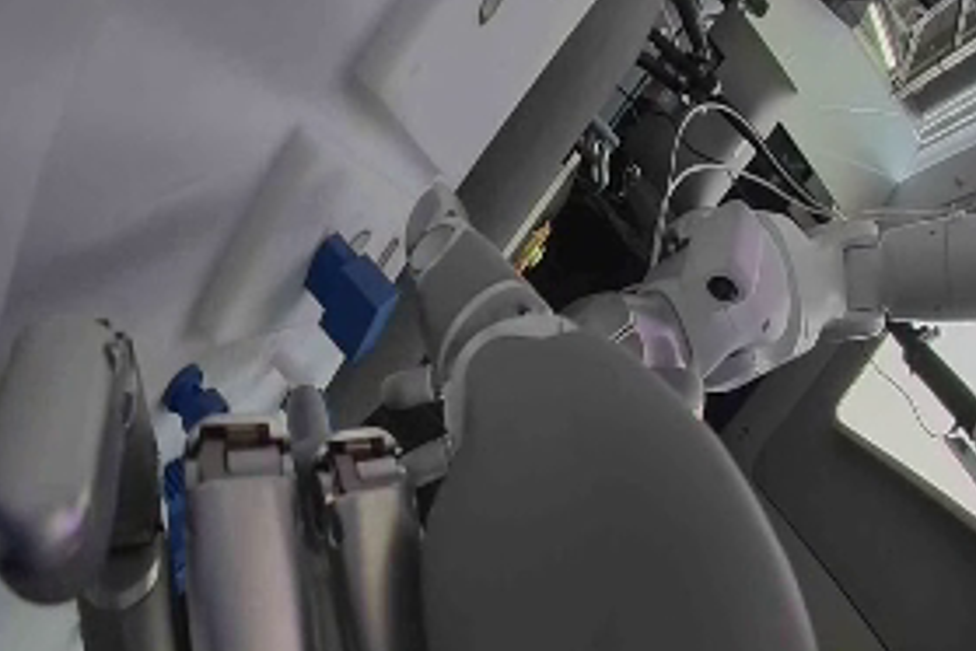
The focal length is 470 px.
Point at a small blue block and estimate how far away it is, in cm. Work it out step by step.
Location: (355, 299)
Endpoints: (323, 318), (377, 264)
Size in pixels = sqrt((377 - 323)^2 + (318 - 264)^2) = 76 px
Actual size: about 2.1 cm
Depth = focal length * actual size / size in pixels = 470 * 2.1 / 76 = 13.0 cm
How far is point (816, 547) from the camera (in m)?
1.568
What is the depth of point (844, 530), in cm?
147.2
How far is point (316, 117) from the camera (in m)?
0.103
